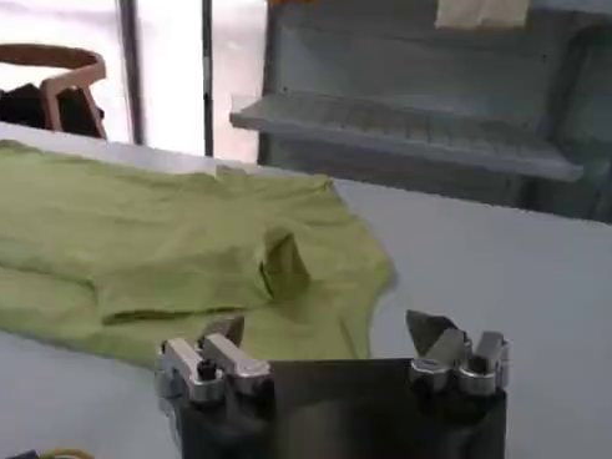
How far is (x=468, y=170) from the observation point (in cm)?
135.7

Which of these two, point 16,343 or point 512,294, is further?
point 512,294

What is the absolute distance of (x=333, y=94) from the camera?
140.1cm

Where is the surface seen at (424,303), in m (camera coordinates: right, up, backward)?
(0.097, -0.061, -0.334)

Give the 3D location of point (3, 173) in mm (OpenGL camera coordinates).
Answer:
(-351, 64, -487)

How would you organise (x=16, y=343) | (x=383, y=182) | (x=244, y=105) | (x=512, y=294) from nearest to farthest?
(x=16, y=343)
(x=512, y=294)
(x=244, y=105)
(x=383, y=182)

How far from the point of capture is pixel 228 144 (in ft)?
5.421

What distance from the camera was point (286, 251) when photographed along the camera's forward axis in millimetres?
318

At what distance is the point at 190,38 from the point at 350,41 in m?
0.725

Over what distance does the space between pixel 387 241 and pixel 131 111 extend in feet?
5.782

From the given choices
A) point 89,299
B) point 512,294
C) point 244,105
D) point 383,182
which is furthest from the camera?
point 383,182

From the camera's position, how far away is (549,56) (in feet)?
3.941

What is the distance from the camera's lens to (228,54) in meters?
1.505

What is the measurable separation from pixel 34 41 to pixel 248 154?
1.145m

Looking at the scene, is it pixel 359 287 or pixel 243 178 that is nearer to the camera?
pixel 359 287

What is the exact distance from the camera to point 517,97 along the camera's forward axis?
4.159ft

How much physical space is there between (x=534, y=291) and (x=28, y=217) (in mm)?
479

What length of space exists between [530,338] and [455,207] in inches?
9.40

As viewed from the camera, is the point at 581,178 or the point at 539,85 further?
the point at 539,85

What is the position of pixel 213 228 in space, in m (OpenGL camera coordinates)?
(-0.091, 0.000, -0.415)

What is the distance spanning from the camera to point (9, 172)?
0.492 metres

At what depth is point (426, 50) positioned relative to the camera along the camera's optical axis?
1.277 meters

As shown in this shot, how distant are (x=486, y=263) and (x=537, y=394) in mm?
163
